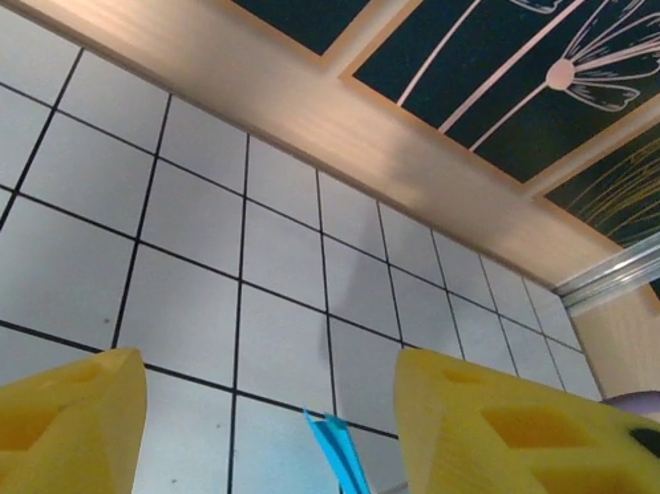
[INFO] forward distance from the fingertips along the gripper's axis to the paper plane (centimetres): 20.6
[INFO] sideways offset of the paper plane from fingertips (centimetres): right: 5.4
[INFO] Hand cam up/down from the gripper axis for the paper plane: down
